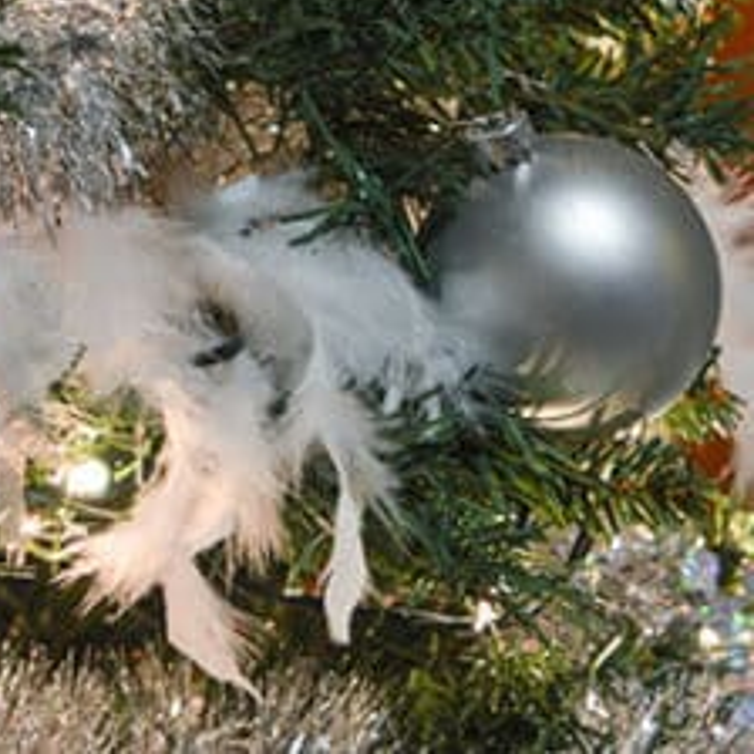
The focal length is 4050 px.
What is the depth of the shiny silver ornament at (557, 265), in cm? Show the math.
Endpoints: (575, 134), (575, 430)
Actual span ≈ 6.5 cm
Span in the image = 430 - 134 = 296 px
Distance = focal length · actual span / span in the image = 4050 · 6.5 / 296 = 88.9 cm
